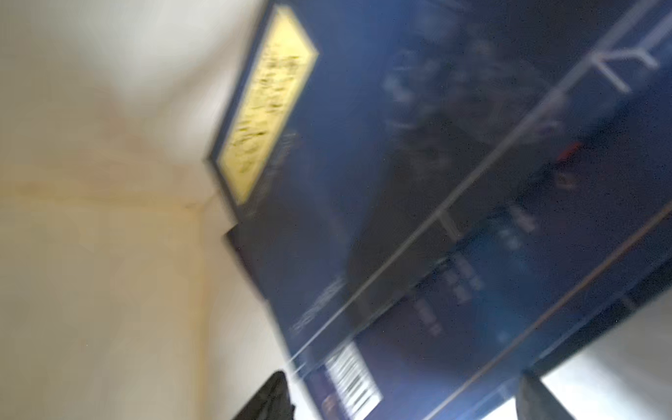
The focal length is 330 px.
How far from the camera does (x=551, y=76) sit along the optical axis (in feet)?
0.229

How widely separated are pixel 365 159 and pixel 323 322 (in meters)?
0.064

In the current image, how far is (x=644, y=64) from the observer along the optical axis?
58mm

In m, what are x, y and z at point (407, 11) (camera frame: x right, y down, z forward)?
(0.021, -0.054, 0.093)

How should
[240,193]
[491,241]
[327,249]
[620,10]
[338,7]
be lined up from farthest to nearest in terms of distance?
[240,193] → [327,249] → [338,7] → [491,241] → [620,10]

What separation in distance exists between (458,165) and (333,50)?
0.058m

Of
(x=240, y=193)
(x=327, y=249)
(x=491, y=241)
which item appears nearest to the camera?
(x=491, y=241)

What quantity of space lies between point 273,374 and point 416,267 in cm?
4.9

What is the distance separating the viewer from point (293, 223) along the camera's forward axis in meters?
0.141

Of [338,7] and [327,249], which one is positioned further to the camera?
[327,249]

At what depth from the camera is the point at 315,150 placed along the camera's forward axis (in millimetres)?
127

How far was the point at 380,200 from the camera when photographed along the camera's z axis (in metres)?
0.110

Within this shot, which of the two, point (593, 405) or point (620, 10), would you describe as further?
point (593, 405)

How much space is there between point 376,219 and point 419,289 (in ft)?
0.085

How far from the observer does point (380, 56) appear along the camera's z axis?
0.102 metres

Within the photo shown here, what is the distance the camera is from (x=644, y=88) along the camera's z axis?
0.059 meters

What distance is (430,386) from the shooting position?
0.106 meters

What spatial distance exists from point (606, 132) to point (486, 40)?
0.117 feet

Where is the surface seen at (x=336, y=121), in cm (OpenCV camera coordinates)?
(0.1, -2.9, 11.8)

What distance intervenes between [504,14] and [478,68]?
13 millimetres

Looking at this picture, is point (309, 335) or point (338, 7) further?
point (309, 335)

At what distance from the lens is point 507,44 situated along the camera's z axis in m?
0.075

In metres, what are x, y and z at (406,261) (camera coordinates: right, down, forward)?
(0.024, 0.016, 0.106)
